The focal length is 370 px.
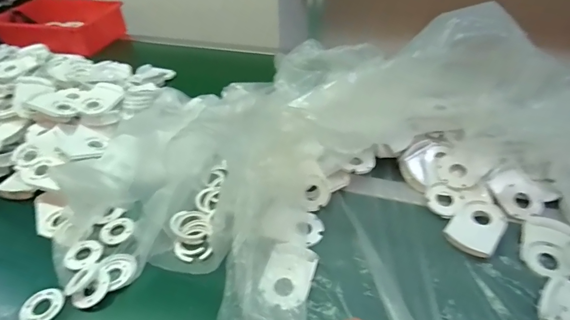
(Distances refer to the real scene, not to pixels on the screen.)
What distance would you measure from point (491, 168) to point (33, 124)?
0.739 meters

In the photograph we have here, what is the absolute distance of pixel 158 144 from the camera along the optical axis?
533 millimetres

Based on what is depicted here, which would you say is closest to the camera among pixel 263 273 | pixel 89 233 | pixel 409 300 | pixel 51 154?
pixel 409 300

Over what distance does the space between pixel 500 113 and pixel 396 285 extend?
0.294 meters

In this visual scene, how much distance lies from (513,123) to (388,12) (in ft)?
4.376

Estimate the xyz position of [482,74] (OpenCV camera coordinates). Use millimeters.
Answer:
(277, -120, 519)

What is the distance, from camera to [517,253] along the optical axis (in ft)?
1.543

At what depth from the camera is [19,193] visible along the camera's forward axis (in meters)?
0.579

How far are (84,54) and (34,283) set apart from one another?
0.733 m

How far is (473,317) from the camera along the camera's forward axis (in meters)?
0.399

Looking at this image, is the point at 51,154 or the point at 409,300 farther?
the point at 51,154

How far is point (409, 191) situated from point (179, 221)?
0.339 m

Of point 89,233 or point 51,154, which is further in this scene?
point 51,154

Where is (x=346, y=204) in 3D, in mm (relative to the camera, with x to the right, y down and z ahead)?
(88, 63, 525)

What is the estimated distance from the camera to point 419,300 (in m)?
0.411

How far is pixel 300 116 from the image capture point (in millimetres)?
421

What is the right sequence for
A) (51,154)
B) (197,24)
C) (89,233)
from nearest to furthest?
1. (89,233)
2. (51,154)
3. (197,24)

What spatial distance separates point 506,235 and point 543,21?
1.972m

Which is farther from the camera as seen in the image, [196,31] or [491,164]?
[196,31]

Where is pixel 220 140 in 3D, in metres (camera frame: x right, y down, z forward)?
(-0.104, -0.031, 0.593)

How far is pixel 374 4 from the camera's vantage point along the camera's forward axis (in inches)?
64.28

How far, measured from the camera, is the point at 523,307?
410 mm

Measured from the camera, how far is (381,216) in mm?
503
